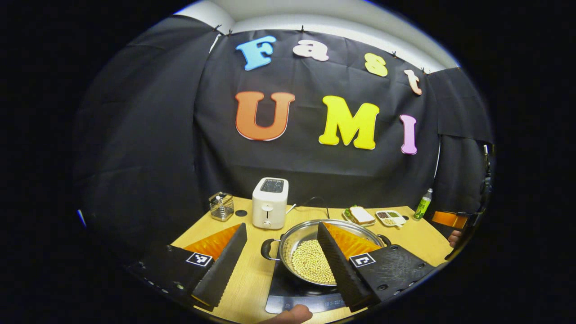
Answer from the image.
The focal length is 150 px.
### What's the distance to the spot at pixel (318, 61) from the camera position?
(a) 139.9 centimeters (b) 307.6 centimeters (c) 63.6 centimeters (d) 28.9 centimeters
c

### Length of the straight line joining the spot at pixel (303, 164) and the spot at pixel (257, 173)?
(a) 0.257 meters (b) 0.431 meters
a

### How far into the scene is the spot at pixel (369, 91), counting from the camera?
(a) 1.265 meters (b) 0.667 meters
b

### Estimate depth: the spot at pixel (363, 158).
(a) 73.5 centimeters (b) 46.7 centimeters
a

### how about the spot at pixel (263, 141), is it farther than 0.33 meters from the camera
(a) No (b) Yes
b

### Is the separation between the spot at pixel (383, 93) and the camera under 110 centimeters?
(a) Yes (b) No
a

